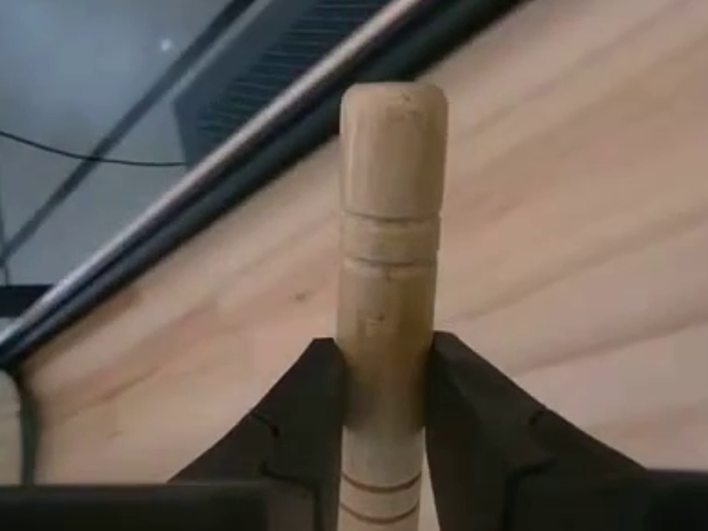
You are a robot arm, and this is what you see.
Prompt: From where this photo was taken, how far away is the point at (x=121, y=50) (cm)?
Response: 208.7 cm

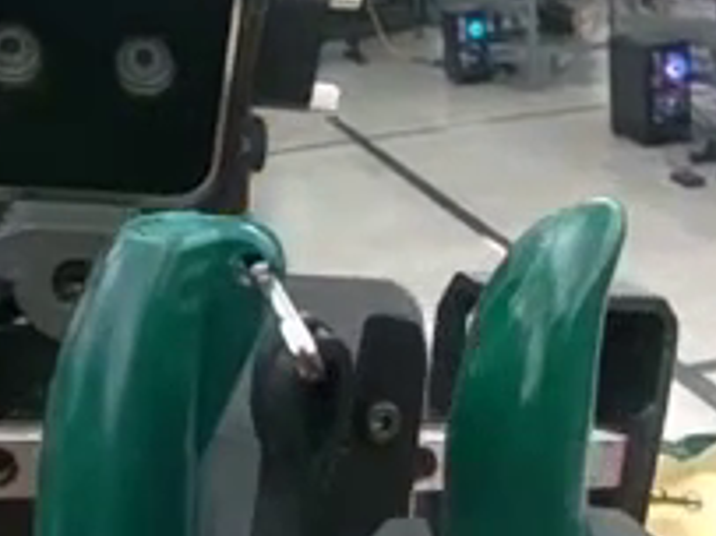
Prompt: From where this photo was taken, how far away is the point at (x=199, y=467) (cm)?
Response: 9.2 cm

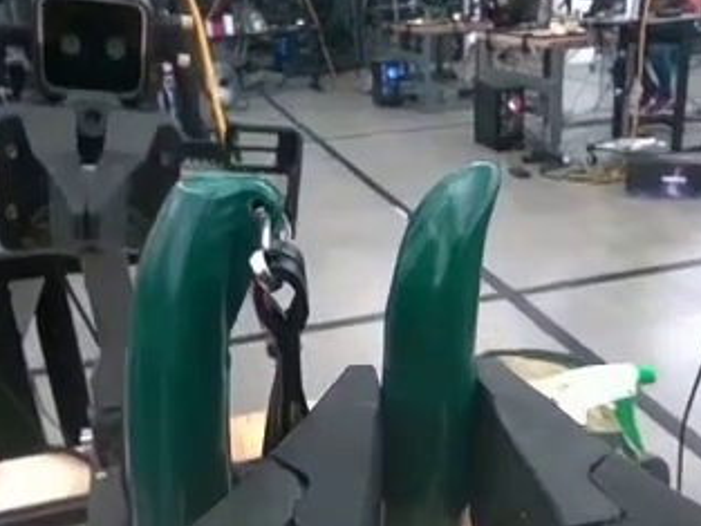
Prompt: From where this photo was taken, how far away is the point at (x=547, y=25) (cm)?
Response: 532.4 cm

